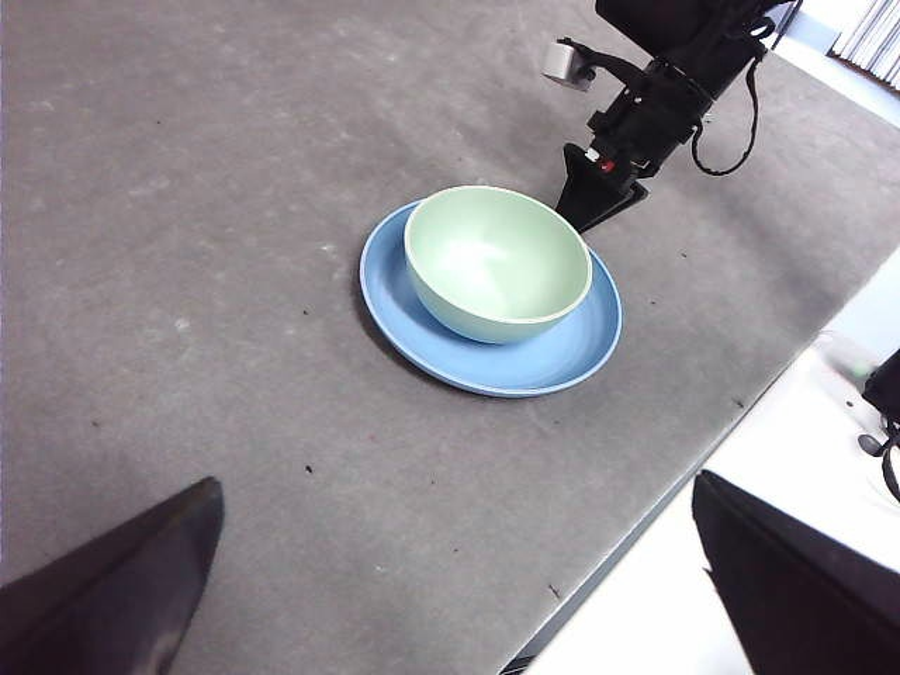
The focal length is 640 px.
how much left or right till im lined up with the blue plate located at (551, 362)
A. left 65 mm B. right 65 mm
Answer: B.
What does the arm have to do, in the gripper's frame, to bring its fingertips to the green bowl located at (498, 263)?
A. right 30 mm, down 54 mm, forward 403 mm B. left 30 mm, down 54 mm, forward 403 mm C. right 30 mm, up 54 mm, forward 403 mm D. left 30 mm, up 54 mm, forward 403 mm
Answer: A.
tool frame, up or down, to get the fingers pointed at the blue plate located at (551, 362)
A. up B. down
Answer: B.
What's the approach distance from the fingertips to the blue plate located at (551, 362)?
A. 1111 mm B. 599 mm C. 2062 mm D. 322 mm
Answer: D.
